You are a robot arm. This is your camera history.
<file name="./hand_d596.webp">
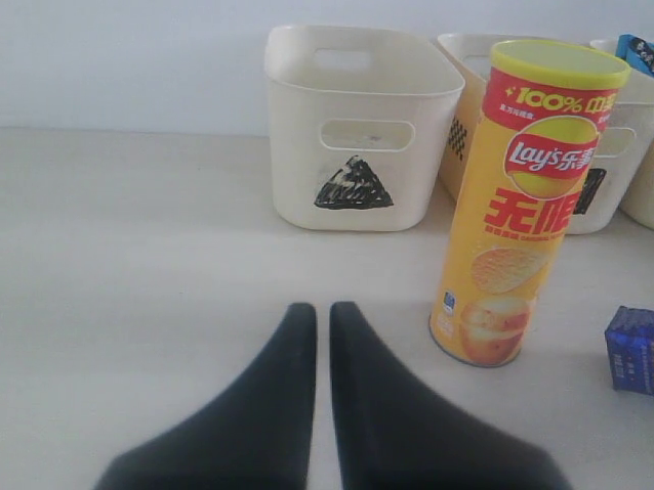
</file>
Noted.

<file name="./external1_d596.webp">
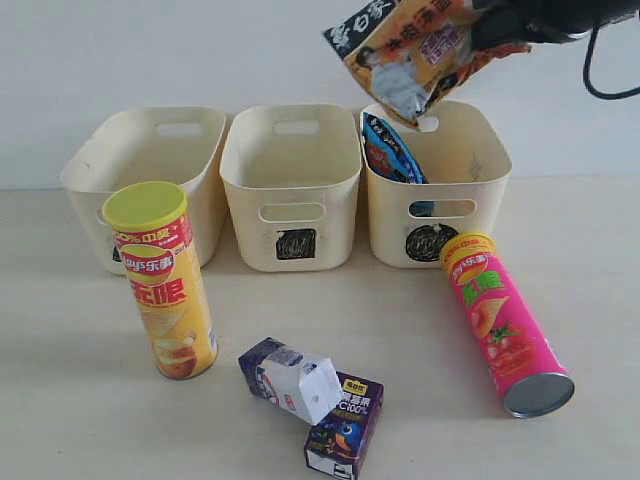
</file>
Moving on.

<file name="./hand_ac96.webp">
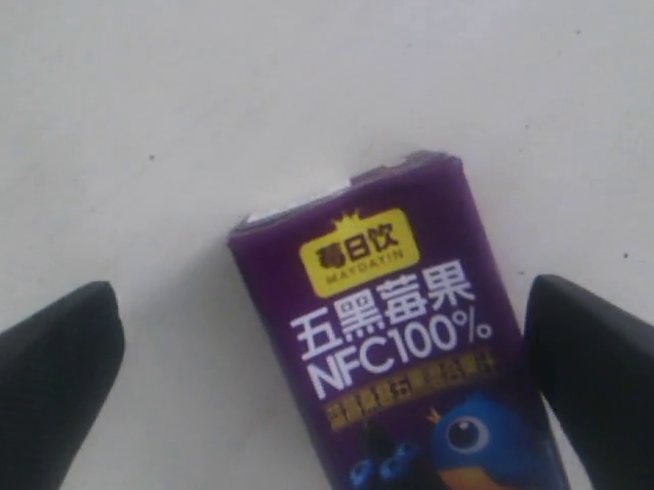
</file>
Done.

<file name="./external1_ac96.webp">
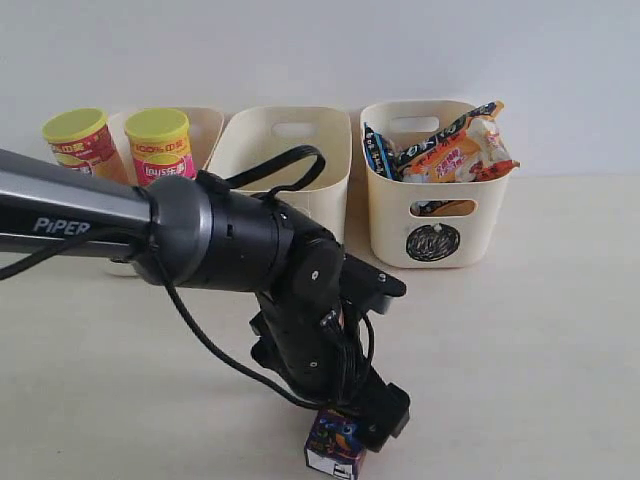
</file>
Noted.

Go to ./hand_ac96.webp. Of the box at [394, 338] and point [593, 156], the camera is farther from point [593, 156].
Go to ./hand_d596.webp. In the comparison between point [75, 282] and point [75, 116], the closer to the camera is point [75, 282].
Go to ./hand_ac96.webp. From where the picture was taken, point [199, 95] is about 12.3 centimeters away.
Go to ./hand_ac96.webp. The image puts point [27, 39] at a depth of 12.0 centimeters.
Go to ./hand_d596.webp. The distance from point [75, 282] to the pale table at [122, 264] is 3.7 centimeters.
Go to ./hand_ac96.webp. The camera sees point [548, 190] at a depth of 13.0 centimeters.
